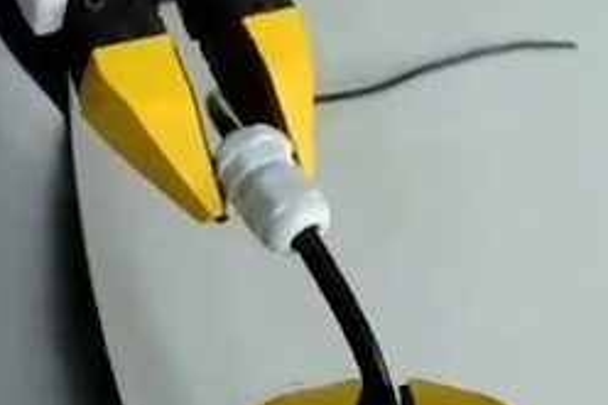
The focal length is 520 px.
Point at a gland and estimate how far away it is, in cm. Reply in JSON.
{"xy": [258, 180], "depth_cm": 11.8}
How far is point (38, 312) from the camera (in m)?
0.223
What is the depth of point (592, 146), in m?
0.396
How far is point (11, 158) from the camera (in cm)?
27.4
